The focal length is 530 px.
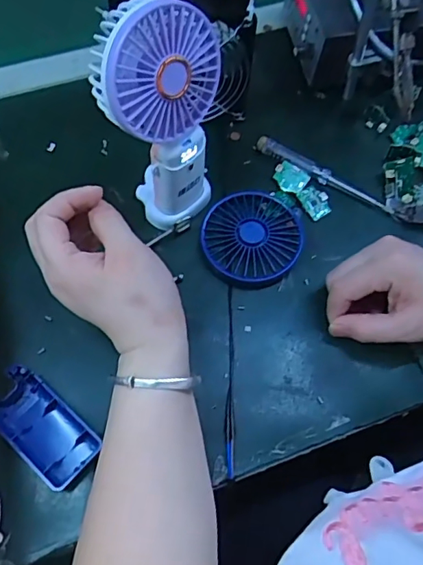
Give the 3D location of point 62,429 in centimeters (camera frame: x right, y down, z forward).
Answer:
(-10.8, 10.7, 38.4)

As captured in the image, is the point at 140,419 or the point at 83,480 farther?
the point at 83,480

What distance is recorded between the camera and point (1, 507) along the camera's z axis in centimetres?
37.3

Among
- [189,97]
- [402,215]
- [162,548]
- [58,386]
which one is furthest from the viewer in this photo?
[402,215]

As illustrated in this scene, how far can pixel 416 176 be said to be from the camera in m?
0.49

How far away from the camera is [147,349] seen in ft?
1.11

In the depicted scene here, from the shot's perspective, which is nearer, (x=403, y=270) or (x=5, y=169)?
(x=403, y=270)

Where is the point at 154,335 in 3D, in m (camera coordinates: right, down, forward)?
(-0.037, 0.034, 0.341)

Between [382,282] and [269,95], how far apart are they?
245mm

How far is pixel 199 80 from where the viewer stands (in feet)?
1.19

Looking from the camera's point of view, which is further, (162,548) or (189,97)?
(189,97)

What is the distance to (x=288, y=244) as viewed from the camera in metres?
0.46

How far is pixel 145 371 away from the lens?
0.34 meters

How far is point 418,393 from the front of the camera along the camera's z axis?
0.41 m

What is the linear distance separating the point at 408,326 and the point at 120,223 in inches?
8.61

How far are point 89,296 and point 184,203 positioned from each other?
16.1 cm

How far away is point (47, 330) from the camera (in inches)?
16.82

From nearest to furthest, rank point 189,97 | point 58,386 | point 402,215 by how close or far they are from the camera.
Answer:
point 189,97, point 58,386, point 402,215

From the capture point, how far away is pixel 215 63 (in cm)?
36.6

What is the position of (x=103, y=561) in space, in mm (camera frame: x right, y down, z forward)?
(-65, 167, 316)

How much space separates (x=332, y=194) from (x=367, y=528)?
306mm

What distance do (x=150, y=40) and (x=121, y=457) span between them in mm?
261

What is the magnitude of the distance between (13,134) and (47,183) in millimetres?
61
